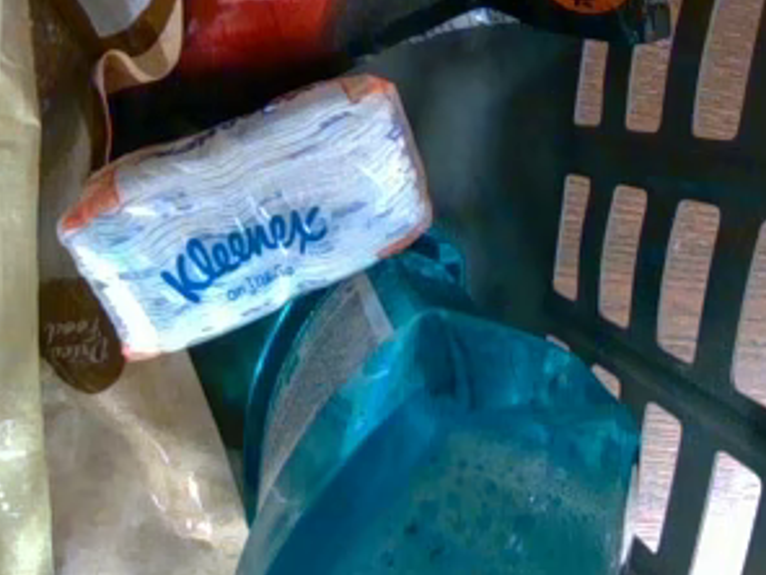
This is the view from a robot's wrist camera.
**If the photo were rotated a quarter turn counterclockwise, would the packet at pixel (231, 216) end up nearer the top or bottom?**
bottom

**For someone facing the lens head-on, which arm, right or left, could reach the packet at pixel (231, 216) without crossing their body?**
right

